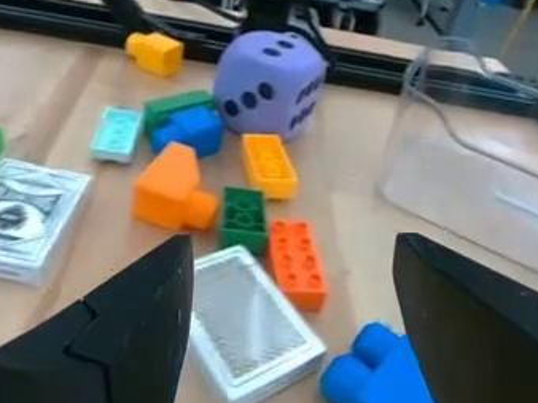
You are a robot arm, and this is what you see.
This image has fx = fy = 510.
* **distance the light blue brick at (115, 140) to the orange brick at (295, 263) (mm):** 187
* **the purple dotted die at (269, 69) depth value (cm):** 44.2
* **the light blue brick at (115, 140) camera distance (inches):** 16.8
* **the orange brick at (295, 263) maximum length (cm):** 6.6
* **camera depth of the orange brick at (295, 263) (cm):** 33.8
